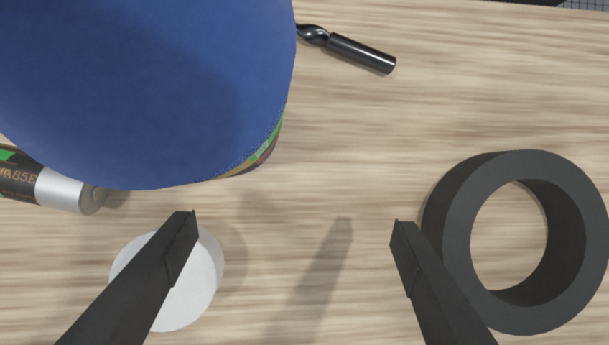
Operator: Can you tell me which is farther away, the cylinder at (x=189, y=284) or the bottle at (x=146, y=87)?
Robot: The cylinder.
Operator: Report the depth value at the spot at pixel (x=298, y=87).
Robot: 174 mm.
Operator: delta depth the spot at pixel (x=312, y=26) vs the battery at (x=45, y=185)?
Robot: 32 mm.
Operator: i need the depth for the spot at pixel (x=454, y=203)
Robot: 161 mm.
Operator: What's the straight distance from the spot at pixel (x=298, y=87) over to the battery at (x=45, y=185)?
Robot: 138 mm.
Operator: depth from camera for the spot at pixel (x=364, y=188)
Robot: 180 mm.
